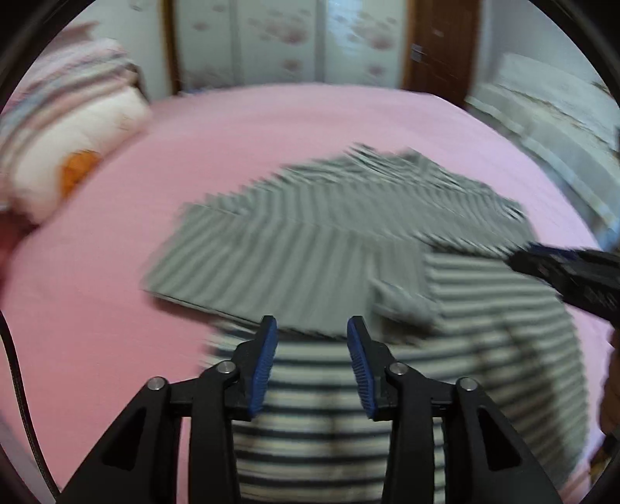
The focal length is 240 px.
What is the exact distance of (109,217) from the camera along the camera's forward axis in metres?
0.283

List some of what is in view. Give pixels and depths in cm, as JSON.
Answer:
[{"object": "cuff", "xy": [407, 306], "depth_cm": 18.0}]

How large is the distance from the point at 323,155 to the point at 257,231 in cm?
21.5

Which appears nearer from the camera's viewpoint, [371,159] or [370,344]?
[370,344]

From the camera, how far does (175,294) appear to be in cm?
18.7

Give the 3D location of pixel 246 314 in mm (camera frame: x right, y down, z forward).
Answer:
(-48, 40, 179)

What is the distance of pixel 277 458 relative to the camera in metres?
0.113

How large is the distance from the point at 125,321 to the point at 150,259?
0.257ft

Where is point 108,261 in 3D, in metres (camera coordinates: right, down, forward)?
(-0.251, -0.003, 0.221)

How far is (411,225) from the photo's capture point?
0.809 feet

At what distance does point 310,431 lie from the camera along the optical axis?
0.126 metres

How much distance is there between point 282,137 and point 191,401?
483 millimetres

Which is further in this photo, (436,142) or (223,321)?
(436,142)

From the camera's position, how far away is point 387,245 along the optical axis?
22.7 cm

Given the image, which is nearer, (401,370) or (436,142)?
(401,370)

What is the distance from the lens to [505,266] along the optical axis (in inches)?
8.31

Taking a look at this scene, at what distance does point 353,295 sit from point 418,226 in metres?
0.121

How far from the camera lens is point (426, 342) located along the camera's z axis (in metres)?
0.164
